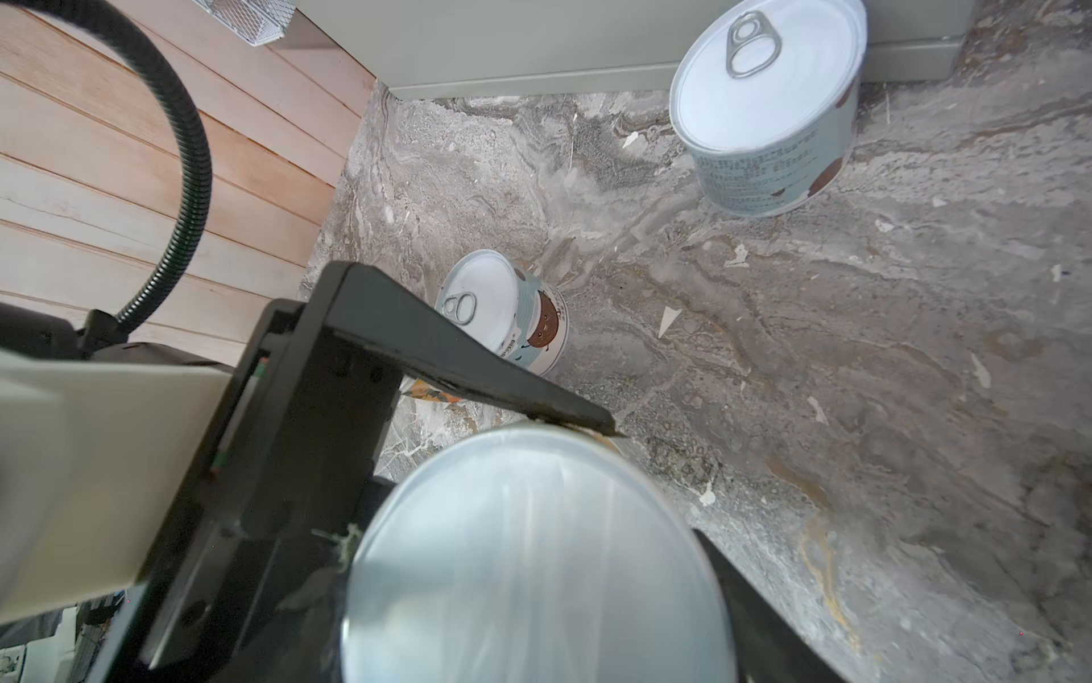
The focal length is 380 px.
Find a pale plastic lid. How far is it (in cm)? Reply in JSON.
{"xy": [532, 570], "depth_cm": 7.1}
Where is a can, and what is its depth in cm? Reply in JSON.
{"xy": [768, 77], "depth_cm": 16.8}
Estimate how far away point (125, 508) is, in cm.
9.5
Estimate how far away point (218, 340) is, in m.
0.596
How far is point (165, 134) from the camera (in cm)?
49.1
